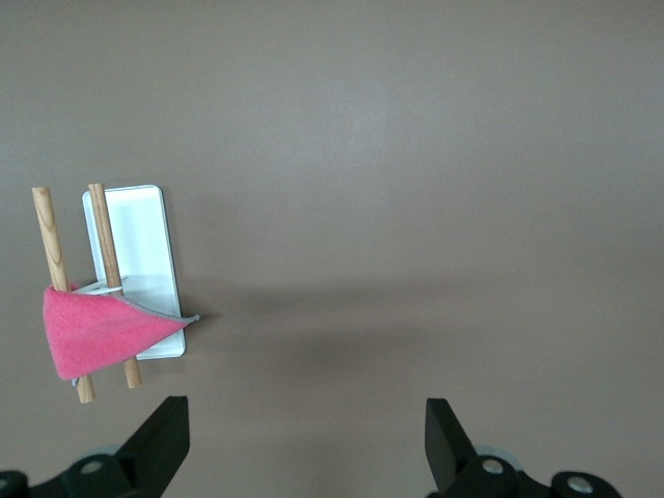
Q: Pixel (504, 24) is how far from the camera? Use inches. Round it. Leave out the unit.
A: 20
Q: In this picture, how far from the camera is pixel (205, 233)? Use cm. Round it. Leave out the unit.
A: 54
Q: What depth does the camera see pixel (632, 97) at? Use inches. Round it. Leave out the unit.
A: 20
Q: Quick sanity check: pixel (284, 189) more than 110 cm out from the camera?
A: no
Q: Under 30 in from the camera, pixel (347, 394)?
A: yes
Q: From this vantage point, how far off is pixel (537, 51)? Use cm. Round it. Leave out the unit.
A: 50
